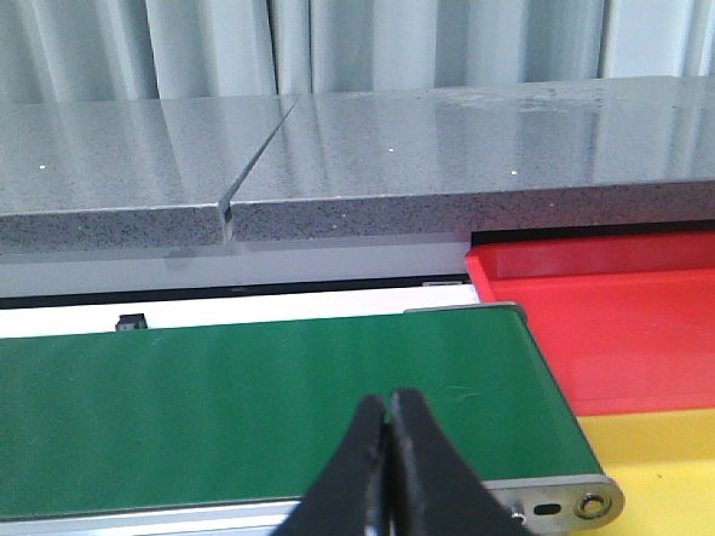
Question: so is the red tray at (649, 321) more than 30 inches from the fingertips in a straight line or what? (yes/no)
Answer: no

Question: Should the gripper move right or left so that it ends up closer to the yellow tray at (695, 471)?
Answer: right

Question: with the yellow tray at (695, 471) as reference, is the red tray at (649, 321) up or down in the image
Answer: up

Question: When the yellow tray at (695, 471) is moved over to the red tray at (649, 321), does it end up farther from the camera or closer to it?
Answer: farther

